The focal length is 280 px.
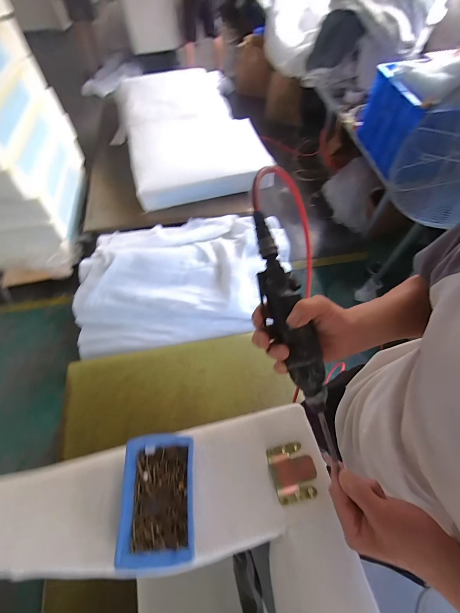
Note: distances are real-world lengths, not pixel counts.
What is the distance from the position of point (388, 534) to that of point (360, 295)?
1.725m

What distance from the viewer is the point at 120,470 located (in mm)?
407

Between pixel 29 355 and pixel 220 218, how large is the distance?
1.638 meters

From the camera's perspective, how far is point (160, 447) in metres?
0.400

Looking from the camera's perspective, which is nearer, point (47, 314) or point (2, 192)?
point (2, 192)

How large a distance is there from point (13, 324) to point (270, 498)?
7.404 feet

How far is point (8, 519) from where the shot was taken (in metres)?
0.371

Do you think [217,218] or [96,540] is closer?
[96,540]

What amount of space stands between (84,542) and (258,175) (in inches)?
83.33

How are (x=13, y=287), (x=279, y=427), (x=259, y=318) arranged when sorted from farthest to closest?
(x=13, y=287) → (x=279, y=427) → (x=259, y=318)

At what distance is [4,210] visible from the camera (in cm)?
167.1

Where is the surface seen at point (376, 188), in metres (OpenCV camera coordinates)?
(1.115, -0.895, 2.102)

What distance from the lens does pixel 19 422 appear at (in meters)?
1.895

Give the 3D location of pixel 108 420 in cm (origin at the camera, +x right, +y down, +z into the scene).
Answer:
(-56.6, 53.7, 128.5)

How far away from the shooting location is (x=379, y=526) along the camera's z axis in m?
0.285

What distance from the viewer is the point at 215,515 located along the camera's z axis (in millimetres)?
366

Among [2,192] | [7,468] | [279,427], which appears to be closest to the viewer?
[279,427]

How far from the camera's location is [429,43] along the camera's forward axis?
6.024 ft

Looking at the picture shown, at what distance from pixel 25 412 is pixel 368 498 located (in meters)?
2.258

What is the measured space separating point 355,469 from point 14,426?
2296 millimetres

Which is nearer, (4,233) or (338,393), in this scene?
(338,393)

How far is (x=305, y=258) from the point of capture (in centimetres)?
216.8

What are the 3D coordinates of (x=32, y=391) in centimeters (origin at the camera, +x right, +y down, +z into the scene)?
(-134.3, 57.9, 187.3)
